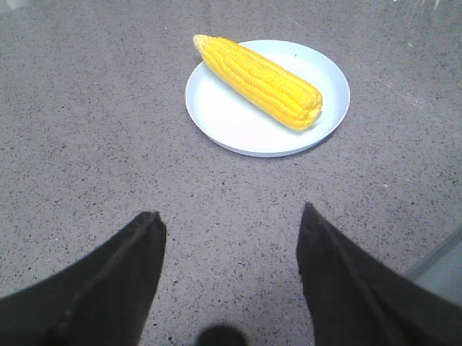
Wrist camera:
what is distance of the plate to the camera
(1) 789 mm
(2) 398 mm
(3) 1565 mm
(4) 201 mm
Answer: (2)
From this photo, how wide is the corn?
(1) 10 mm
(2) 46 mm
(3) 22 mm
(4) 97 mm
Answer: (2)
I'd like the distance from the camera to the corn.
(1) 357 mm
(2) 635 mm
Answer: (1)
